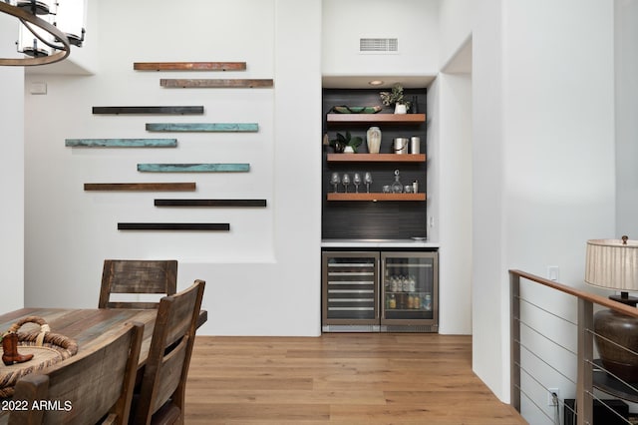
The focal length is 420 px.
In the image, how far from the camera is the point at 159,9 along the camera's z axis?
4.28m

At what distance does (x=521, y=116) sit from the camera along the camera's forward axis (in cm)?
265

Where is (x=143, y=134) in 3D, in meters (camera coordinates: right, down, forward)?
(-1.79, -0.80, 4.30)

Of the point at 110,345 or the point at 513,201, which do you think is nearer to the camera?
the point at 110,345

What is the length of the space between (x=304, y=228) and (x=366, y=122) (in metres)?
1.34

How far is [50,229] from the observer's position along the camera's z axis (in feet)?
14.0

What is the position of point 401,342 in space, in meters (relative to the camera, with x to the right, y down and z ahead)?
(0.77, 1.21, 3.94)

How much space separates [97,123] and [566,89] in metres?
4.14

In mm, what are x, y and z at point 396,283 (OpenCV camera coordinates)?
(785, 724, 4297)

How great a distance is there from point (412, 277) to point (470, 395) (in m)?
1.58

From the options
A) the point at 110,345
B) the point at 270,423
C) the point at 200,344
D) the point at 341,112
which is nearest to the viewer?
the point at 110,345

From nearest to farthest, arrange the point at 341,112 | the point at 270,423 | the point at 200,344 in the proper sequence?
1. the point at 270,423
2. the point at 200,344
3. the point at 341,112

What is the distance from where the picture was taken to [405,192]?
4676 millimetres

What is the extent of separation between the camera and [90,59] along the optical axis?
4133 millimetres

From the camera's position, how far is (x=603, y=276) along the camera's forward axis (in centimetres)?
220

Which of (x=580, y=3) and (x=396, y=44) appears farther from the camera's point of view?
(x=396, y=44)

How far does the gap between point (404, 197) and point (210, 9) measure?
2762mm

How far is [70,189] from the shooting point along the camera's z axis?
4.27 meters

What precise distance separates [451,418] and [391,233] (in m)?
2.45

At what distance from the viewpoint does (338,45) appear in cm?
434

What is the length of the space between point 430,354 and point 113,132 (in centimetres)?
372

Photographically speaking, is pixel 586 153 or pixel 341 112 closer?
pixel 586 153

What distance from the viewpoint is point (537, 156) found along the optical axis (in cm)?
265
